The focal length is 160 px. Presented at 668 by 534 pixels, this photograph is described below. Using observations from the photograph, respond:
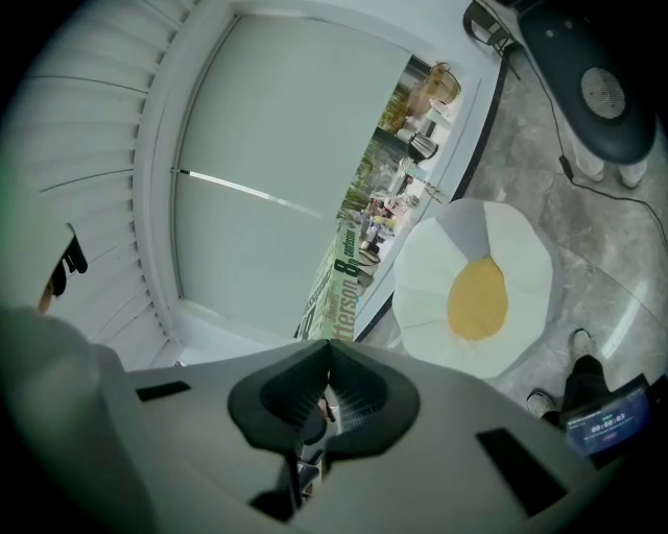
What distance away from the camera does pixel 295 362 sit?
0.235ft

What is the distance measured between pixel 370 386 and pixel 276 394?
4.5 centimetres

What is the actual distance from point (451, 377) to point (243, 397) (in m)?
0.086

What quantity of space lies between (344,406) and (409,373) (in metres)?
0.059

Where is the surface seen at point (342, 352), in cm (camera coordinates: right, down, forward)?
(0.5, 5.1, 8.5)

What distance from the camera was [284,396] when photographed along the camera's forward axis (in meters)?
0.063

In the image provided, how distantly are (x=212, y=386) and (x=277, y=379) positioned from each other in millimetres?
28

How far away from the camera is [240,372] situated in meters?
0.056

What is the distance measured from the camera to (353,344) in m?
0.094

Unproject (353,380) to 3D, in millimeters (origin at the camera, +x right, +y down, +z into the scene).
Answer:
(11, 66, 77)

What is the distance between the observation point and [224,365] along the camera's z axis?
0.194 feet

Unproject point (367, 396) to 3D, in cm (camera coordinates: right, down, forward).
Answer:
(1.7, 6.9, 6.7)

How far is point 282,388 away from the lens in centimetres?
6.2

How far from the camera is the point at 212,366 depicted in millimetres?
56

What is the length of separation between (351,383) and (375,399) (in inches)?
0.80

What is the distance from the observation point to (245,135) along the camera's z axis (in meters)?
0.713

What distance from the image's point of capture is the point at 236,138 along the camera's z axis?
2.353ft
